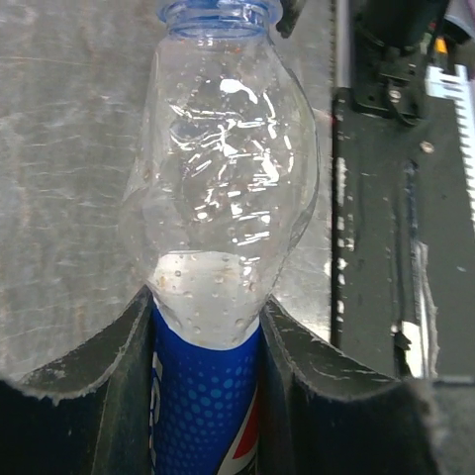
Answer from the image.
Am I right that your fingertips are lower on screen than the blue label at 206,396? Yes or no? no
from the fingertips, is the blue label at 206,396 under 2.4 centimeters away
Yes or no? no
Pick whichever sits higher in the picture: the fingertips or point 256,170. point 256,170
